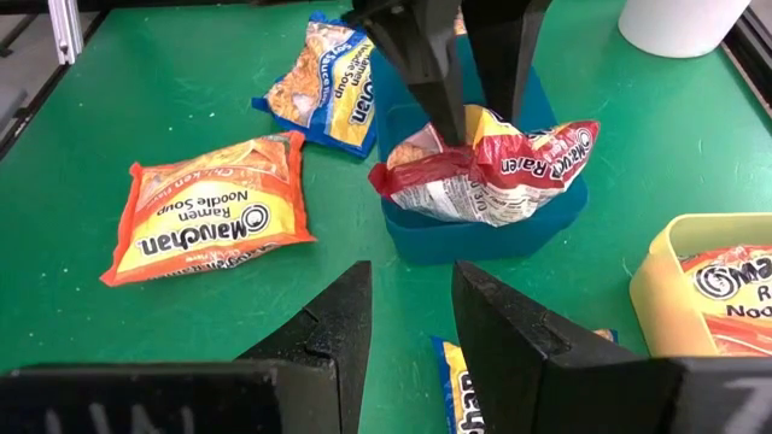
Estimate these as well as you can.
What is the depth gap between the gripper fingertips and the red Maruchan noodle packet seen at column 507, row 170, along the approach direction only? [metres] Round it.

0.09

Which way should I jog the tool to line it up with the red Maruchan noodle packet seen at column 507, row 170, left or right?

right

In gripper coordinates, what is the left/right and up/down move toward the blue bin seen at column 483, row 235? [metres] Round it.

right: 0.05 and down: 0.05

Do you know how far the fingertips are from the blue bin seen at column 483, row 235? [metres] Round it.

0.16

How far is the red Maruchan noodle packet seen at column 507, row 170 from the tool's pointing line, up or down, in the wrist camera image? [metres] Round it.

up: 0.01

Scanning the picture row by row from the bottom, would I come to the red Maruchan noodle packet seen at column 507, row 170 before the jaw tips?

no

